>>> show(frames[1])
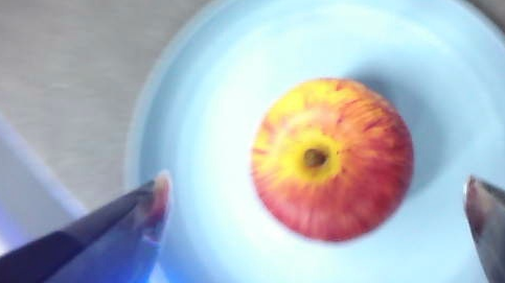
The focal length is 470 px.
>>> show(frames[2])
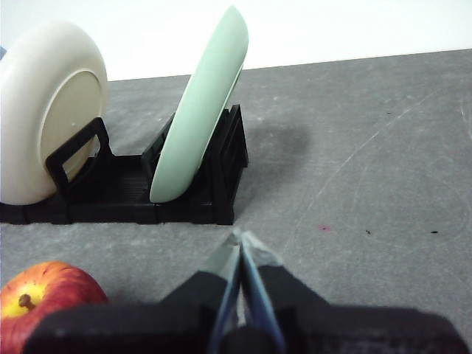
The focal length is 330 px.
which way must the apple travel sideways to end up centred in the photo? right
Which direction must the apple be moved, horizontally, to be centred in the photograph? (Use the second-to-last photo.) left
